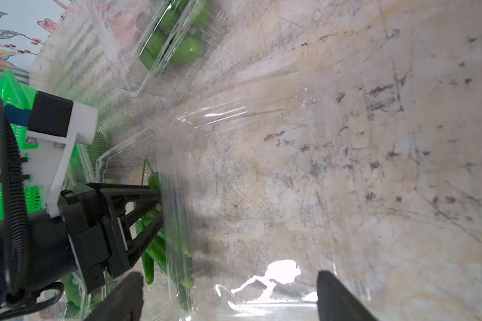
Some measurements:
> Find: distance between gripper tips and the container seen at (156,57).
0.233 m.
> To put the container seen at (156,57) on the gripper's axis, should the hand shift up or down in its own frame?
Up.
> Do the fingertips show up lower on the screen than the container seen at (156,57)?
Yes.
